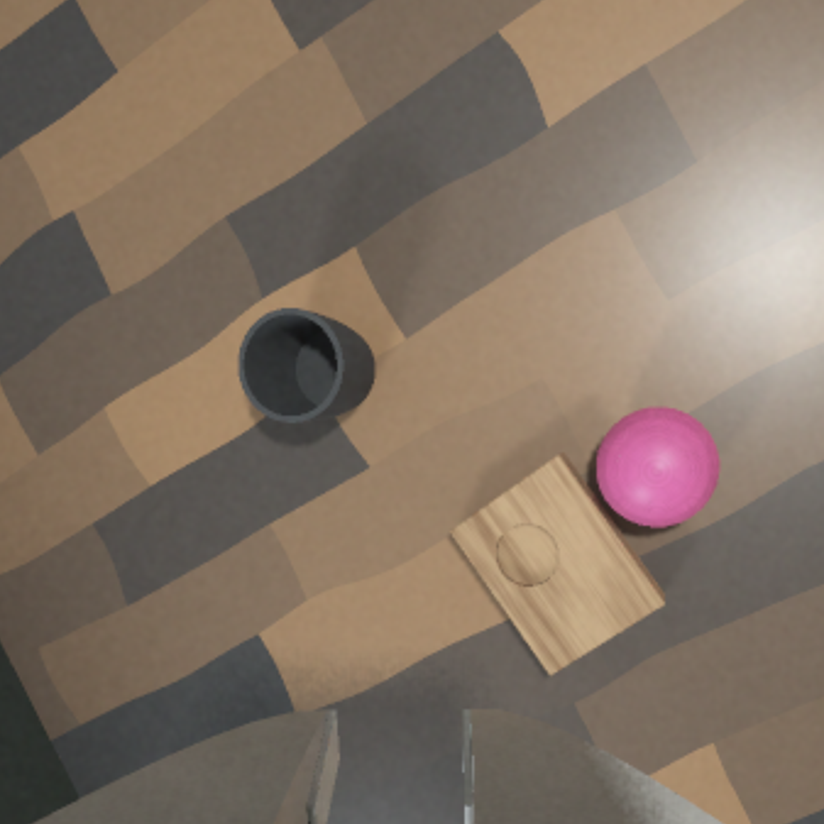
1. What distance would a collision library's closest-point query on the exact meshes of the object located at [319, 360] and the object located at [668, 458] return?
94 mm
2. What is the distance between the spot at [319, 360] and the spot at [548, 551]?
122 mm
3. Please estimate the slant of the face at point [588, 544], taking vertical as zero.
90 degrees
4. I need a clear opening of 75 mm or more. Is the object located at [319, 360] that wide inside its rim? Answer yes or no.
no
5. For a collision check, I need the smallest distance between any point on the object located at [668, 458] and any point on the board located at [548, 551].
6 mm
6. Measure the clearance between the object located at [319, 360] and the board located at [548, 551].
62 mm
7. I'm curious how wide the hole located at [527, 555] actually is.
24 mm
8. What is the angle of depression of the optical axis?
74 degrees
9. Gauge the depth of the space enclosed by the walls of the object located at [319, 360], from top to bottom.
42 mm
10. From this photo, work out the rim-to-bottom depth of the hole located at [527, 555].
4 mm
